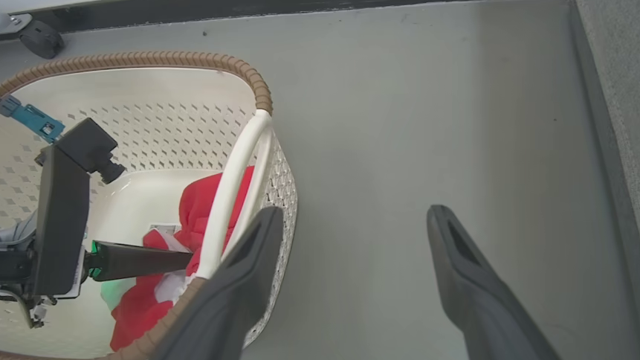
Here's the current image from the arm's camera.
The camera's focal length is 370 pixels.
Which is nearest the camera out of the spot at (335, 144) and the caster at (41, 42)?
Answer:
The spot at (335, 144).
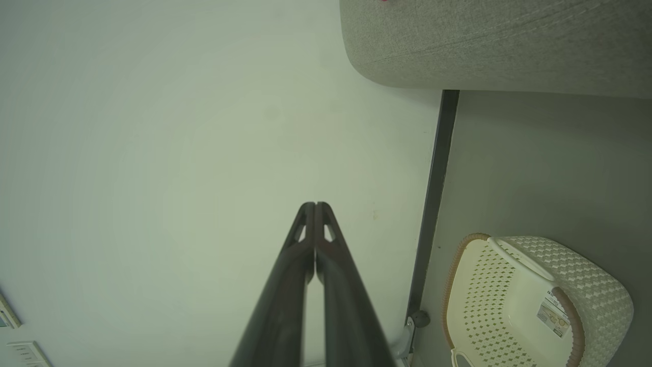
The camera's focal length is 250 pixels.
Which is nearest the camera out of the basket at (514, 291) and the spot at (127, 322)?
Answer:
The basket at (514, 291).
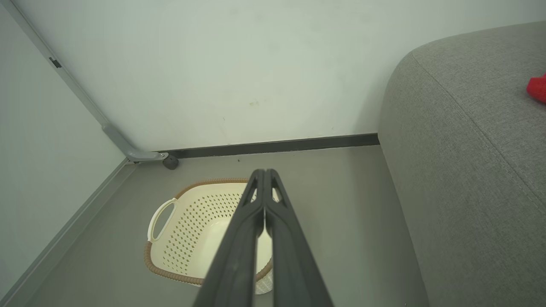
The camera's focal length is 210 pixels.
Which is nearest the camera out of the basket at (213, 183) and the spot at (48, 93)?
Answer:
The basket at (213, 183).
